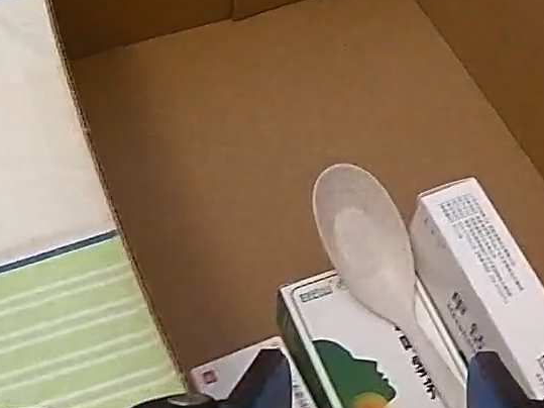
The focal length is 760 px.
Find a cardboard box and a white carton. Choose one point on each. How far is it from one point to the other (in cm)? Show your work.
Cardboard box: pixel (221, 86), depth ≈ 38.2 cm
White carton: pixel (473, 268), depth ≈ 26.9 cm
Offset in the image plane ≈ 14.1 cm
Depth offset = 38.2 - 26.9 = 11.3 cm
Straight-line distance = √(offset in the image plane² + depth offset²) = √(14.1² + 11.3²) = 18.1 cm
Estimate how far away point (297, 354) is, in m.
0.29
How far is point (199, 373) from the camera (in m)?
0.30
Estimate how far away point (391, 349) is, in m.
0.29
